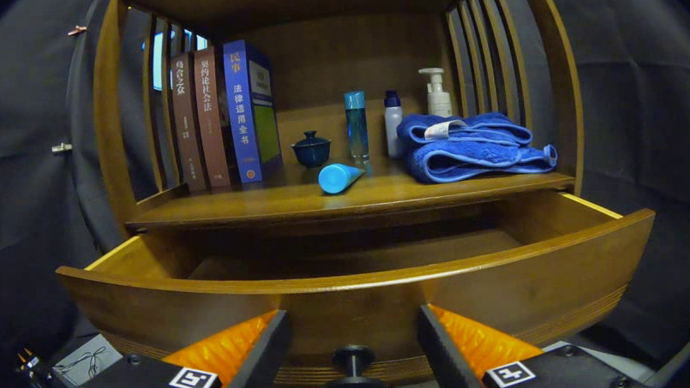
Prompt: From this vantage point, how far off is the wooden drawer at 353,286?
Response: 13.4 centimeters

Prompt: Which is more close to camera, point 499,115 or the pump bottle at 436,92?
Response: point 499,115

Prompt: The light blue tube at 339,176 or the small dark blue lidded cup at 310,148: which one is farther away from the camera?
Response: the small dark blue lidded cup

Prompt: Depth estimate for point 468,74, please.
Response: 49.6 centimeters

